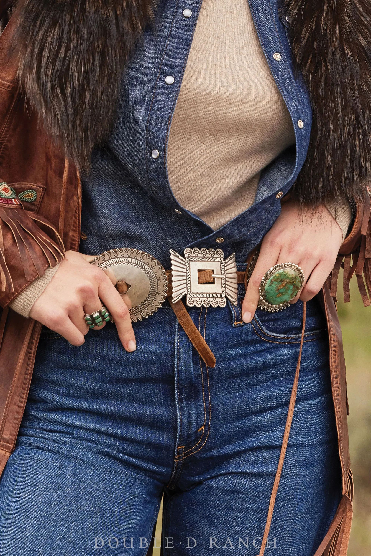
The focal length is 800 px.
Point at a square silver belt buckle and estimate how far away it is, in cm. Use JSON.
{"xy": [191, 277], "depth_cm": 92.1}
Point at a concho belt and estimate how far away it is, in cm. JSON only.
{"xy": [191, 284], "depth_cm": 92.0}
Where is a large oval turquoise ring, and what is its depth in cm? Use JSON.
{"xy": [280, 286], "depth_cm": 94.3}
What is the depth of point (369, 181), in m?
0.980
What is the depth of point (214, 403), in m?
0.923
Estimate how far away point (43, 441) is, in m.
0.896
